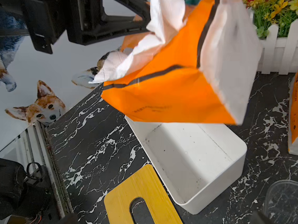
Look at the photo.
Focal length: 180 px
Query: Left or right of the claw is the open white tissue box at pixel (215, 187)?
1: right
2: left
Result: 1
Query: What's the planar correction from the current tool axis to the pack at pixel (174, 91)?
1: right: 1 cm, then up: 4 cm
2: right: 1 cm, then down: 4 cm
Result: 1
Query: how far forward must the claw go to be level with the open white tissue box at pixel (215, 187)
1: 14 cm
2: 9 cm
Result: 1
